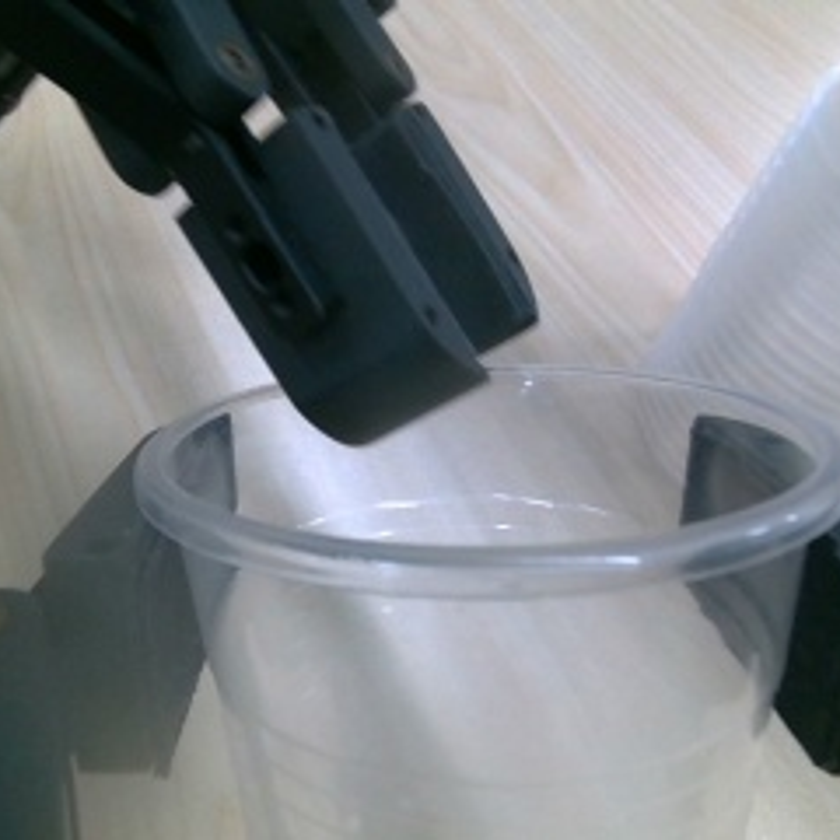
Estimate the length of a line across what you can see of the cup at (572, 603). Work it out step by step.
Real size ≈ 5.7 cm
Edges: (197, 603), (792, 603)
Size in the image = 792 − 197 = 595 px
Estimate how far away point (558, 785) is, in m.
0.067
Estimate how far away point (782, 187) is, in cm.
16.1
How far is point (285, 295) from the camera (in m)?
0.094
